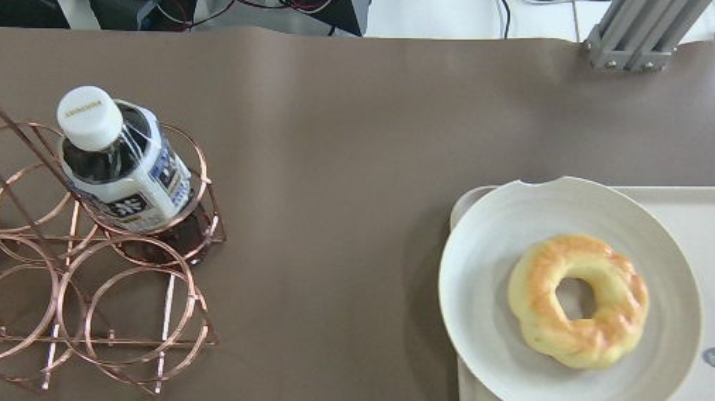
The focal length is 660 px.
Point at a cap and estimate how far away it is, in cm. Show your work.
Pixel: (91, 117)
Opposite edges: (66, 94), (113, 141)
Size in the image = √((113 - 66)² + (141 - 94)²) = 66 px
Physical size ≈ 3.4 cm
Depth = focal length × physical size / size in the image = 660 × 3.4 / 66 = 34.0 cm
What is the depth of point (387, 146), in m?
0.576
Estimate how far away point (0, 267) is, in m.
0.545
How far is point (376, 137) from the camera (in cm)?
57.9
